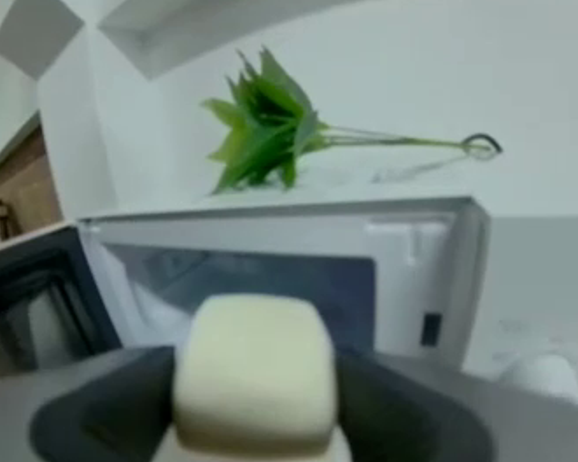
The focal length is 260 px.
**Tell me the distance between the camera and the surface at 163,279.**
About 37.2 cm

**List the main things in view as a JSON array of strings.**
["microwave with its door open", "leafy plant stem", "gripper fingers", "rounded block between the gripper fingers"]

**Range to the surface at 270,126?**
About 20.7 cm

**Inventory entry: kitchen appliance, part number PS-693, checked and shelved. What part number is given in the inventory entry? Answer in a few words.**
PS-693

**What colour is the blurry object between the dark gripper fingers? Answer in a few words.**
Pale cream

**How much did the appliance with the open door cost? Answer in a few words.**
Can't tell from the photo

**which one closer to camera, the spot @ 251,340 or the surface at 288,27?**
The spot @ 251,340

**For this image, determine the depth of the surface at 296,448.**
About 7.5 cm

